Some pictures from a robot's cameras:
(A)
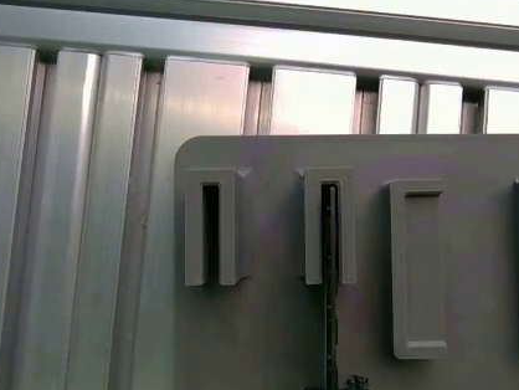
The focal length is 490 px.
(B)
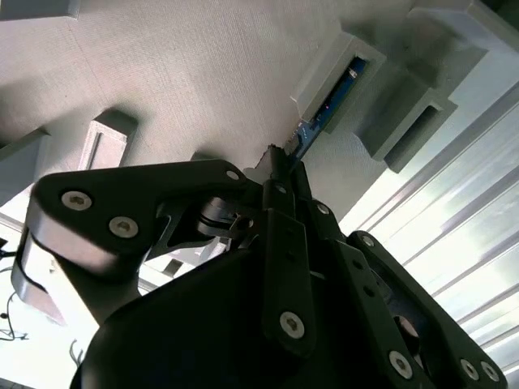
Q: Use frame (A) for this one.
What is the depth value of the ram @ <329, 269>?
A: 0.153 metres
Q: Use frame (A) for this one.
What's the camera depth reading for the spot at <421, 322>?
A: 0.157 metres
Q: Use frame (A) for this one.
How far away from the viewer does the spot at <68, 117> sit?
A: 0.184 metres
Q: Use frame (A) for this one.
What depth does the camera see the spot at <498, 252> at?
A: 0.166 metres
